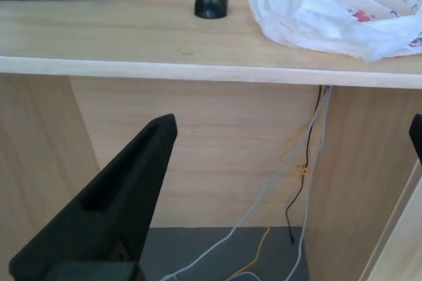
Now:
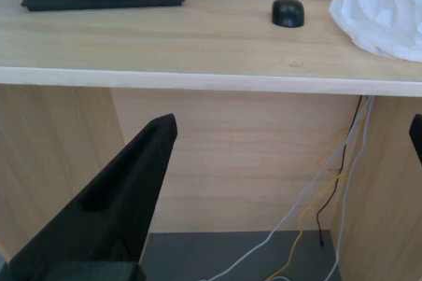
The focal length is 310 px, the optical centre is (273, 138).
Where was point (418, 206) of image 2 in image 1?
[361, 200]
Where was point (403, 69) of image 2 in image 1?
[298, 57]
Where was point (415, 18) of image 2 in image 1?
[300, 6]
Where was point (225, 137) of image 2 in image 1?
[187, 132]
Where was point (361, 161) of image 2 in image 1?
[322, 157]
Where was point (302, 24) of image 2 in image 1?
[223, 16]
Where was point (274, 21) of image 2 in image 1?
[195, 13]
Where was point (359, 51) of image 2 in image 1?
[266, 41]
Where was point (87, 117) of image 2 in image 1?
[39, 109]
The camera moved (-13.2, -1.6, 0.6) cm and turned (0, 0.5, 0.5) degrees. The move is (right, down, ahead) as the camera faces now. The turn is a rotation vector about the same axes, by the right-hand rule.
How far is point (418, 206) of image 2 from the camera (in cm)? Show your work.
Match in image 1: (361, 200)
Lens distortion: small
Without the rotation = (361, 200) rotated by (0, -0.5, -0.5) degrees = (359, 199)
Shift in x = 359 - 418 = -59 px
Pixels from centre = 359 - 273 = 86 px
Depth = (focal length * move right - pixels from centre * move ahead) / shift = (310 * (-13.2) - 86 * 0.6) / (-59) = (-4092 - 51.6) / (-59) = -4143.6 / (-59) = 70.2 cm
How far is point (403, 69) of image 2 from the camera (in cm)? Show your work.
Match in image 1: (298, 57)
Lens distortion: small
Without the rotation = (298, 57) rotated by (0, -0.5, -0.5) degrees = (295, 57)
Shift in x = 295 - 403 = -108 px
Pixels from centre = 295 - 273 = 22 px
Depth = (focal length * move right - pixels from centre * move ahead) / shift = (310 * (-13.2) - 22 * 0.6) / (-108) = (-4092 - 13.2) / (-108) = -4105.2 / (-108) = 38.0 cm
